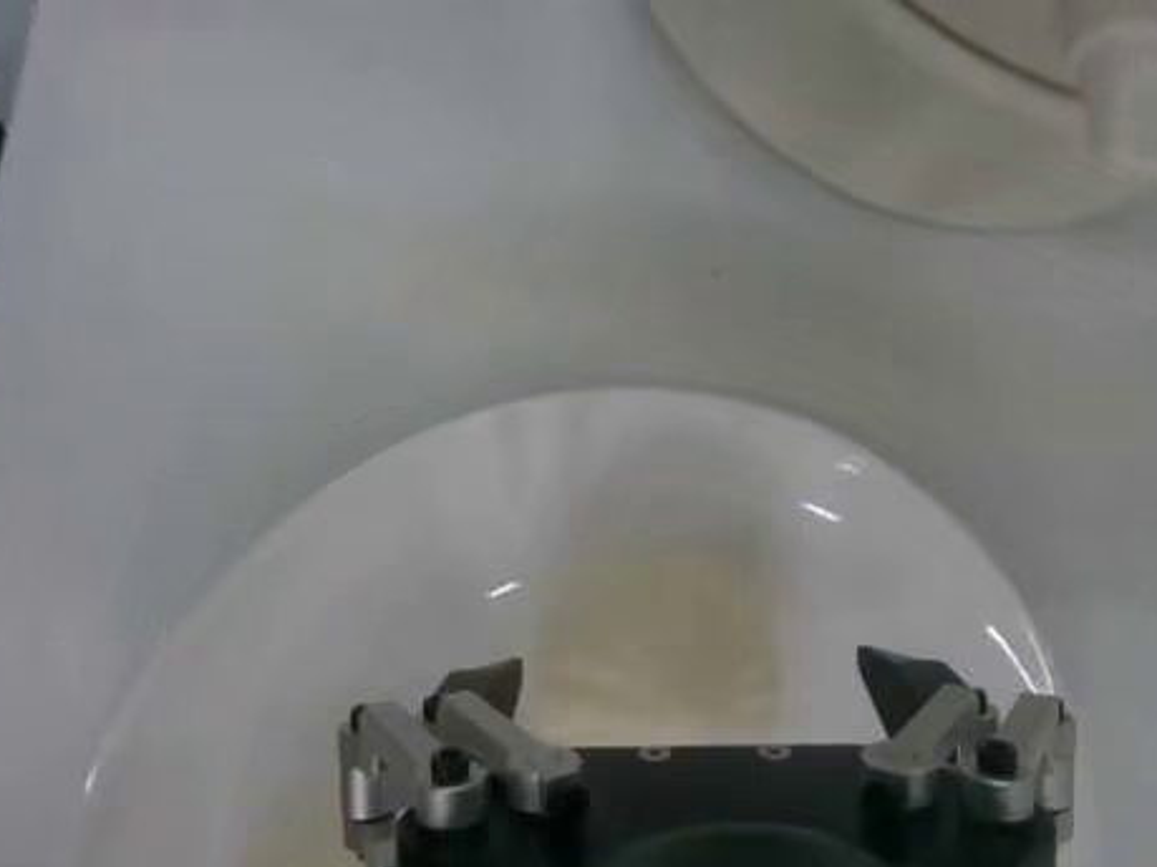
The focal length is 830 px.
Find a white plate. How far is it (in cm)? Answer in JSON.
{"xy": [659, 540], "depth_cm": 26.3}
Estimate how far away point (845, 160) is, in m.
0.29
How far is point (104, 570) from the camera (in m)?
0.24
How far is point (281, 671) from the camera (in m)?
0.23
